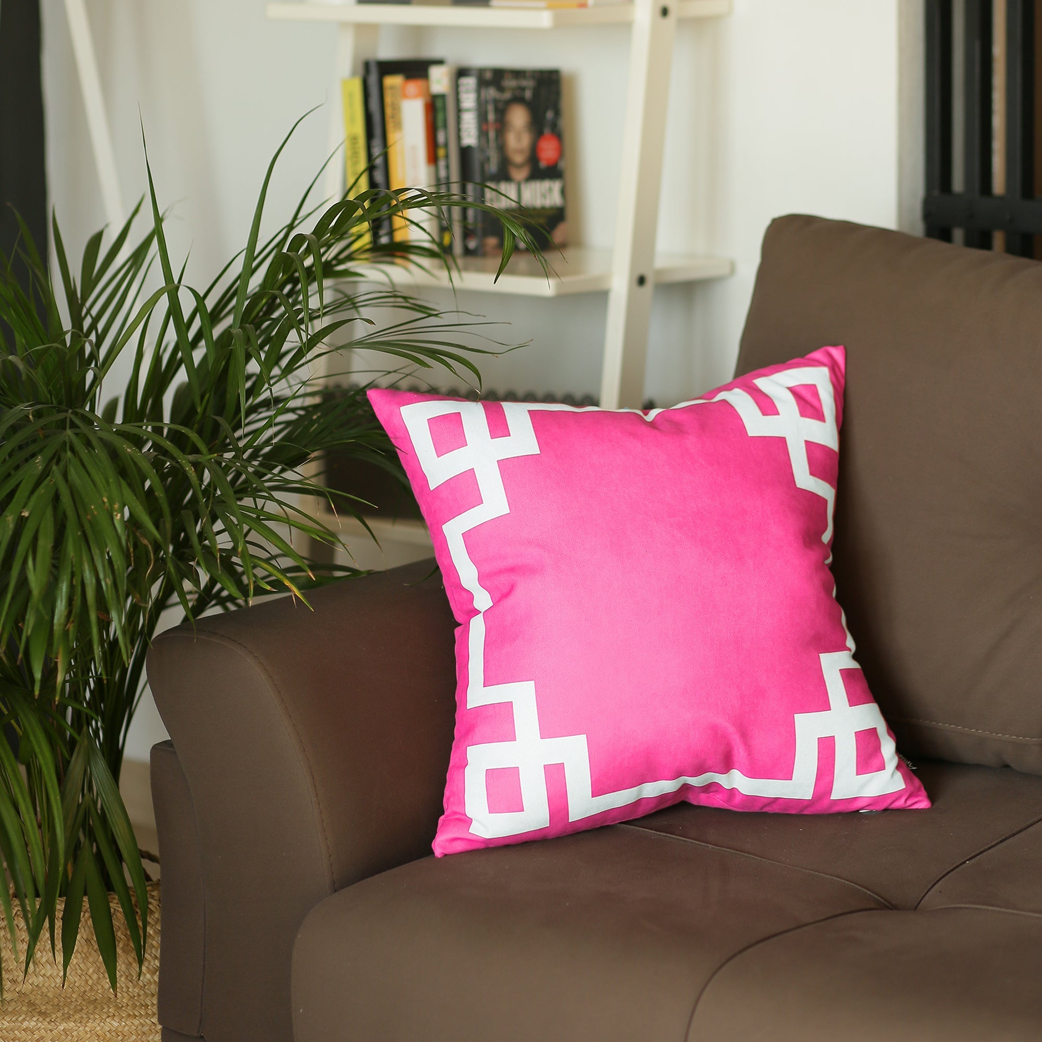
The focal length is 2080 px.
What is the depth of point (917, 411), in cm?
205.2
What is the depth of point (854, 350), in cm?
208.9
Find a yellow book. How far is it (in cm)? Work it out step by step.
Pixel: (354, 140)
Opposite edges: (352, 76), (360, 247)
Span in pixels = sqrt((360 - 352)**2 + (247 - 76)**2) = 171 px
True span ~ 21.5 cm
Distance = focal length * true span / span in pixels = 2080 * 21.5 / 171 = 261.5 cm
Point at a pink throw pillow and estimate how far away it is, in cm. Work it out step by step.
Pixel: (644, 609)
Opposite edges: (406, 393), (819, 809)
Span in pixels = sqrt((819 - 406)**2 + (809 - 393)**2) = 586 px
True span ~ 53.8 cm
Distance = focal length * true span / span in pixels = 2080 * 53.8 / 586 = 191.0 cm
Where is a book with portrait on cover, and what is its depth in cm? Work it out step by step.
Pixel: (510, 150)
Opposite edges: (498, 250), (506, 69)
Span in pixels = sqrt((506 - 498)**2 + (250 - 69)**2) = 181 px
True span ~ 22.6 cm
Distance = focal length * true span / span in pixels = 2080 * 22.6 / 181 = 259.7 cm
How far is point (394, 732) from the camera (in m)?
1.932
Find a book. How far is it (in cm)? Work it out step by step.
Pixel: (447, 150)
Opposite edges: (441, 64), (453, 252)
Span in pixels = sqrt((453 - 441)**2 + (252 - 64)**2) = 188 px
True span ~ 23.3 cm
Distance = focal length * true span / span in pixels = 2080 * 23.3 / 188 = 257.8 cm
